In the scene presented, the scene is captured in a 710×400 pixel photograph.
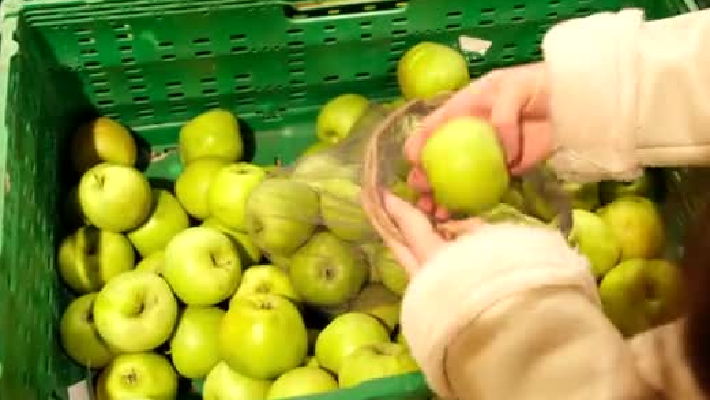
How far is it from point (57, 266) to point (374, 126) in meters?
0.40

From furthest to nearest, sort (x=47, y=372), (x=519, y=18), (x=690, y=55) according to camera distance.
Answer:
(x=519, y=18) → (x=47, y=372) → (x=690, y=55)

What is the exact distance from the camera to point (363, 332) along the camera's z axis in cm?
104

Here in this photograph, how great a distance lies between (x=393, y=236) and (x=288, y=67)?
0.47 meters

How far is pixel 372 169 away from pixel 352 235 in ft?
0.56

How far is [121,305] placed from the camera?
1.07 m

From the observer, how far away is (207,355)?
43.2 inches

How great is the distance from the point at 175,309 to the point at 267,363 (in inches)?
5.6

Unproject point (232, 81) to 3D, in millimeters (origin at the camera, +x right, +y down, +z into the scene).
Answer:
(-155, -150, 1255)

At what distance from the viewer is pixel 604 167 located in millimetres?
888

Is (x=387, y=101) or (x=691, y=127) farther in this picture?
(x=387, y=101)

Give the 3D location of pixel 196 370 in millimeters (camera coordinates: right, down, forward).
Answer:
(-175, 188, 1101)

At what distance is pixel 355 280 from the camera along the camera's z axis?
1.07 meters

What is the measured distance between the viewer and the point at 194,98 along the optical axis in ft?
4.18

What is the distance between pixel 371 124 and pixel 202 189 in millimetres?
222

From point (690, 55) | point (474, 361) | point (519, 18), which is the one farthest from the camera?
point (519, 18)

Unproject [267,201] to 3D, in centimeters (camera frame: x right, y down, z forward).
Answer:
(-10, 0, 110)

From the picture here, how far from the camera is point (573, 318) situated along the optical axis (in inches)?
26.7

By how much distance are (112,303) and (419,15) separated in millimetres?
493

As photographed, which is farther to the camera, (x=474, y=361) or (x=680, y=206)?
(x=680, y=206)

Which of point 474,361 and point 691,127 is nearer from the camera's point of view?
point 474,361

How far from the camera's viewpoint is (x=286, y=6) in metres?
1.16

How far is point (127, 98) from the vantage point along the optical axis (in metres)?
1.26
